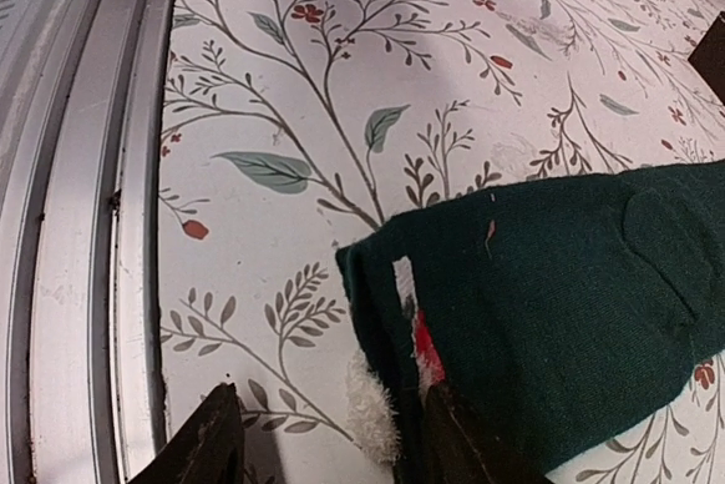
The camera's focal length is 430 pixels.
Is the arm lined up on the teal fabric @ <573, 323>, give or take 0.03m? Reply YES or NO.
NO.
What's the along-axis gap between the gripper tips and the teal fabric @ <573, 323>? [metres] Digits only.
0.014
